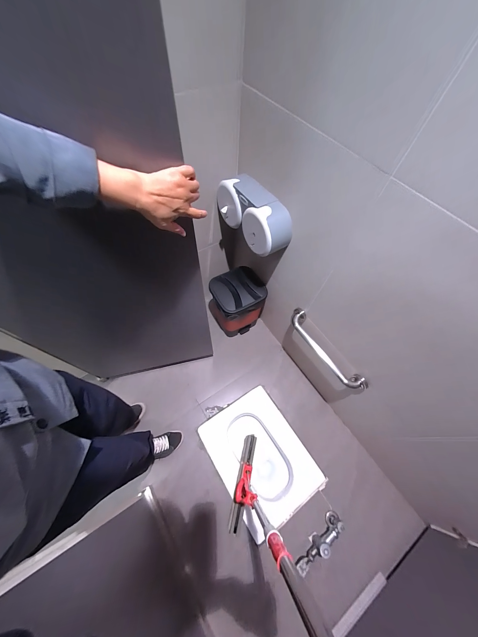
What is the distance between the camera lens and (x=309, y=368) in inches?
47.88

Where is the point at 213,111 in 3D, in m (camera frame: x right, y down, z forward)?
(-0.083, -0.671, 0.724)

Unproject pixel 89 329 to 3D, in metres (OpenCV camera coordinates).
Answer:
(-0.627, 0.048, 0.938)

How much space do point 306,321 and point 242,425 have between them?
0.70m

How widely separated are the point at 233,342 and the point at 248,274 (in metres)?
0.45

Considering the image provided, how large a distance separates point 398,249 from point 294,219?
50.5 centimetres

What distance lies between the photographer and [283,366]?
1.31 meters

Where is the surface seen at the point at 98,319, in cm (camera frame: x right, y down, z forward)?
(-57.5, 0.5, 91.2)

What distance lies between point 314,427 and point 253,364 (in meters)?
0.46

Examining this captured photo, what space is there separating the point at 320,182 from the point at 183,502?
1495 millimetres

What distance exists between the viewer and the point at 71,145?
307 millimetres

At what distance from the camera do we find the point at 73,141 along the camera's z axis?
1.018 ft

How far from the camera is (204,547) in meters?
0.96

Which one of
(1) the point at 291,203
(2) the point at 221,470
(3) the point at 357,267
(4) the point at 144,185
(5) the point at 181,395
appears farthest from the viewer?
(5) the point at 181,395

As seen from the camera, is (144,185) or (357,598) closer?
(144,185)

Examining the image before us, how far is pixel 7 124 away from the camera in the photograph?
267 mm

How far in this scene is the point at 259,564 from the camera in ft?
3.03

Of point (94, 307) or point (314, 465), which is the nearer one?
point (94, 307)

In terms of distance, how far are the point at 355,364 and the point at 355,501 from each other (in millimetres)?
702

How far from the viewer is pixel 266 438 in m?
1.33

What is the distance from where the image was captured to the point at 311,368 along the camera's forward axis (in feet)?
3.97

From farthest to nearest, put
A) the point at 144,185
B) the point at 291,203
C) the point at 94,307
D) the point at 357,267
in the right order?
the point at 291,203 > the point at 94,307 > the point at 357,267 > the point at 144,185

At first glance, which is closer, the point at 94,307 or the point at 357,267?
the point at 357,267
